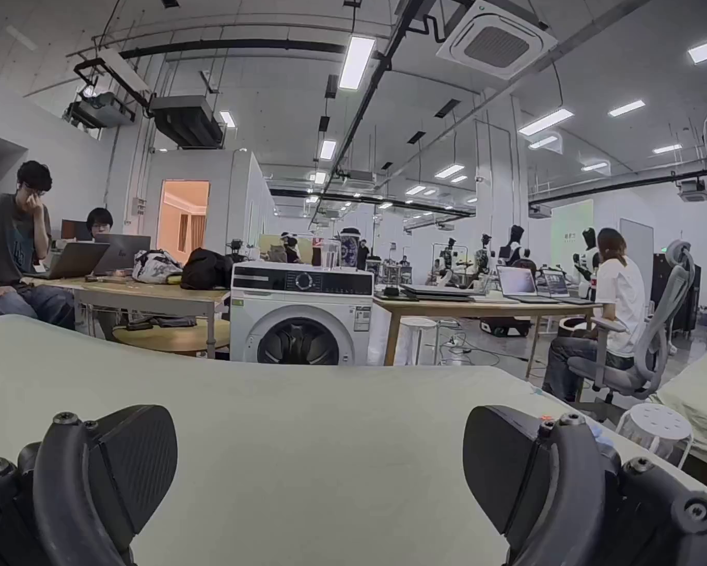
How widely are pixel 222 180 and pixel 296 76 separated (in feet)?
9.98

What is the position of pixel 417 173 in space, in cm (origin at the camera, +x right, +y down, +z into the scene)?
(200.1, -330.0, 849.3)

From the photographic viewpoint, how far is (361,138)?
325.82 inches

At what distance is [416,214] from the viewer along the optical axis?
8.10m

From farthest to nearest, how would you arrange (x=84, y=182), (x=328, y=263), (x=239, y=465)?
(x=84, y=182)
(x=328, y=263)
(x=239, y=465)

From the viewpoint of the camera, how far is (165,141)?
5.17 meters

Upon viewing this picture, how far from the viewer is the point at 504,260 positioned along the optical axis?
386.0cm

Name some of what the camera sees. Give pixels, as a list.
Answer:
- white stool [653,428]

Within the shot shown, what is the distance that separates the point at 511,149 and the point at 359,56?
4.71m

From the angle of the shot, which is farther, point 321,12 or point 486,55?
point 321,12

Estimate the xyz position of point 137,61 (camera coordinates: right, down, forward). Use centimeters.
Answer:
(-431.0, -460.4, 371.1)

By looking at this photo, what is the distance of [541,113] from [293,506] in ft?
28.13

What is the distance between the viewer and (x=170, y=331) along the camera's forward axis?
145.0 centimetres

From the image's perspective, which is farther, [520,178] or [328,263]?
[520,178]

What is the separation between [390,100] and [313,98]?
2014 millimetres

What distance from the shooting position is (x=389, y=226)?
8.17m

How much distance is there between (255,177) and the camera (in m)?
6.35

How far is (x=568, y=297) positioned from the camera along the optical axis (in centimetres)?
170.0
